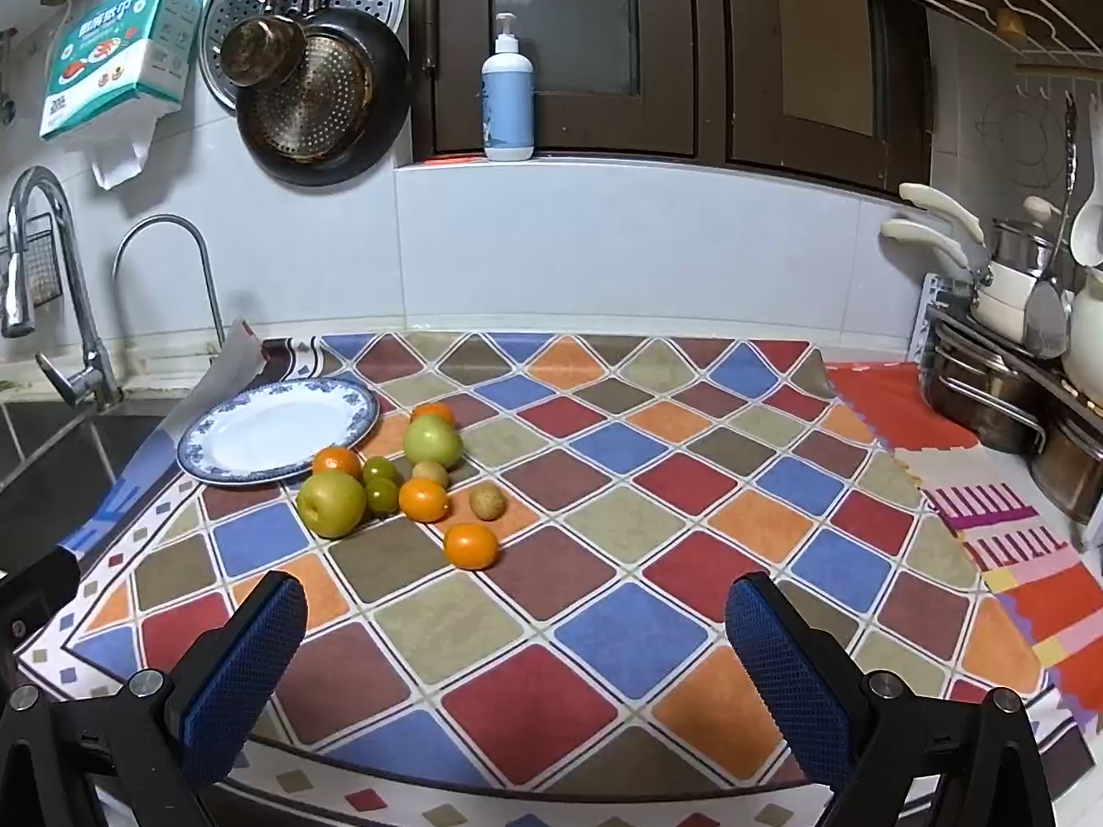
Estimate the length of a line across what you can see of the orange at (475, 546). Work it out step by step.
Real size ≈ 3.6 cm
Edges: (443, 546), (498, 546)
Size in the image = 498 - 443 = 55 px
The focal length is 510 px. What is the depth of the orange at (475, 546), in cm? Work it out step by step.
Distance = focal length × real size / size in the image = 510 × 3.6 / 55 = 33.4 cm
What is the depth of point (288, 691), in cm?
23.4
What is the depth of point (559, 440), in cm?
47.0
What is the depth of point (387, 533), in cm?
36.0
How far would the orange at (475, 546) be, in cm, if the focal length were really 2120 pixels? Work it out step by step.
Distance = focal length × real size / size in the image = 2120 × 3.6 / 55 = 138.8 cm
